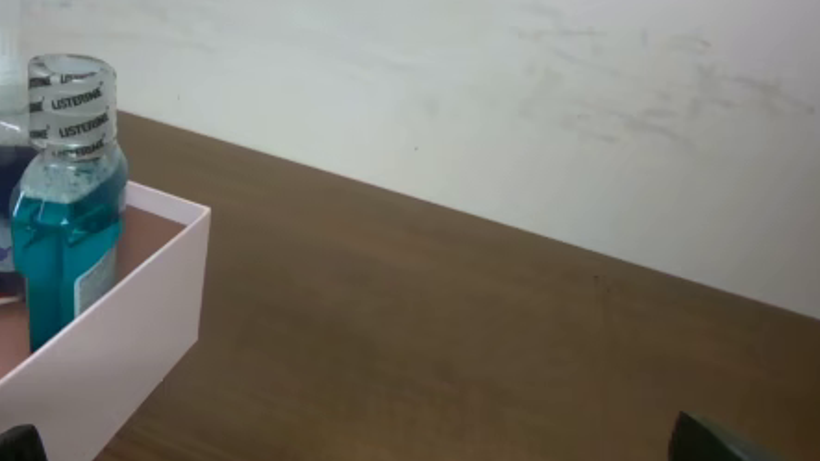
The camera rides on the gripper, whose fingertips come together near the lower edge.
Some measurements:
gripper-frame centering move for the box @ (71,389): Left by 107 mm, down by 83 mm.
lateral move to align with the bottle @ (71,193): Left by 103 mm.
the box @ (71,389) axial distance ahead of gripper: 121 mm.
